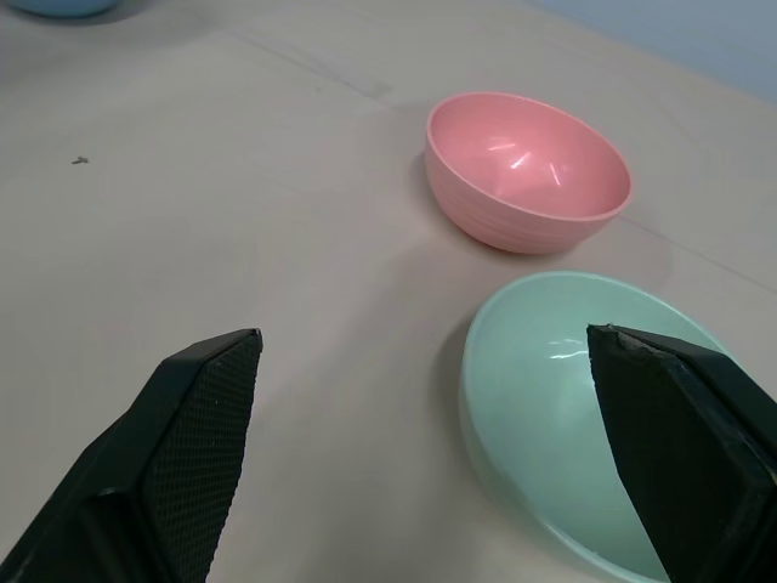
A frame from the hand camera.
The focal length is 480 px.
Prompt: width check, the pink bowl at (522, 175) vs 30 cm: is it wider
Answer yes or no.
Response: no

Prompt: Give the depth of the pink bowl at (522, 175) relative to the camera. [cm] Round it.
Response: 34 cm

